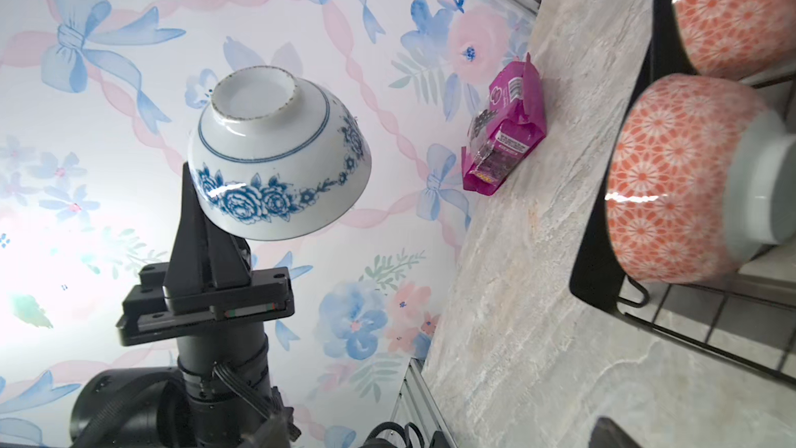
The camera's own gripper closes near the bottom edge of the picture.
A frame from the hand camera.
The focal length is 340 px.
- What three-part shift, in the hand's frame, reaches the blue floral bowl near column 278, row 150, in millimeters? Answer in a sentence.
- Relative to the gripper's fingertips, the blue floral bowl near column 278, row 150 is positioned 94 mm to the left, 44 mm up and 132 mm forward.
